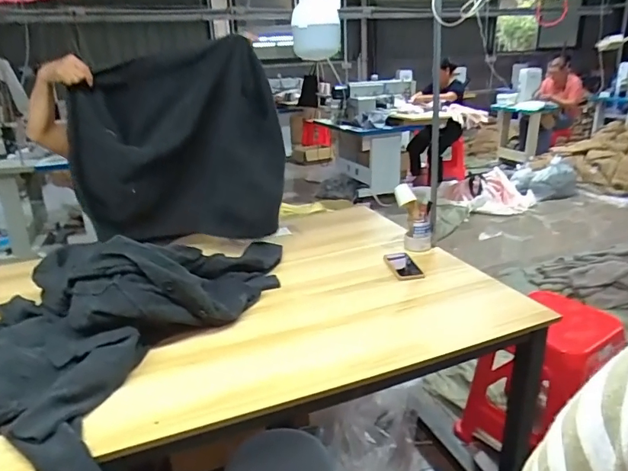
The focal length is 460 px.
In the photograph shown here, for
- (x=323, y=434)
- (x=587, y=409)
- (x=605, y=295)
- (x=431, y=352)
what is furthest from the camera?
(x=605, y=295)

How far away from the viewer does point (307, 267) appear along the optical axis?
1.396 m

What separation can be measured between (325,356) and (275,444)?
1.364ft

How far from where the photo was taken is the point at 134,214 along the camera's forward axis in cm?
145.6

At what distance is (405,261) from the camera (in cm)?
140.6

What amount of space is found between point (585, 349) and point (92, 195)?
5.098 ft

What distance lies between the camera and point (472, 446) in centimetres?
166.5

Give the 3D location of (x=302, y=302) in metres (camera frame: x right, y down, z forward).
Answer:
(-0.029, 0.179, 1.216)

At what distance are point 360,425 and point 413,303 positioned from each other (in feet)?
2.123

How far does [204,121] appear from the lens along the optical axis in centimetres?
137.3

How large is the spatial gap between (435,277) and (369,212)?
0.602 metres

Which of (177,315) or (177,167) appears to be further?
(177,167)

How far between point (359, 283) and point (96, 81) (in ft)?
3.135

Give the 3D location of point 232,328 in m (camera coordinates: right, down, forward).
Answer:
(-0.194, 0.223, 1.095)

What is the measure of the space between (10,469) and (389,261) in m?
1.037

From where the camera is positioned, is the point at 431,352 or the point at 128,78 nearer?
the point at 431,352

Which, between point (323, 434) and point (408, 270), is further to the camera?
point (323, 434)

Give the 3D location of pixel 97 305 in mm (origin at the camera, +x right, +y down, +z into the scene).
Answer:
(-445, 145, 940)

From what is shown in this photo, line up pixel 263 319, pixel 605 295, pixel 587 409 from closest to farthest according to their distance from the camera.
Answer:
1. pixel 587 409
2. pixel 263 319
3. pixel 605 295

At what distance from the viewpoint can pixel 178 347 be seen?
1021 millimetres

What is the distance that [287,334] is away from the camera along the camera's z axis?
1.090 metres

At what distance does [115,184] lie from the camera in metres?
1.401

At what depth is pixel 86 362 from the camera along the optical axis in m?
0.871
